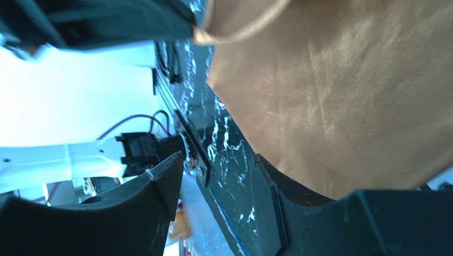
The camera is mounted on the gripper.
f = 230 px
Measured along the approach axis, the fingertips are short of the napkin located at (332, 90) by 44 mm.
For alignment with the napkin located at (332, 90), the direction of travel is right.
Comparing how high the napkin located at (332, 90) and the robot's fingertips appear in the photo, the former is higher.
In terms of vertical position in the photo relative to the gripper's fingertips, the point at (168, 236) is further down.
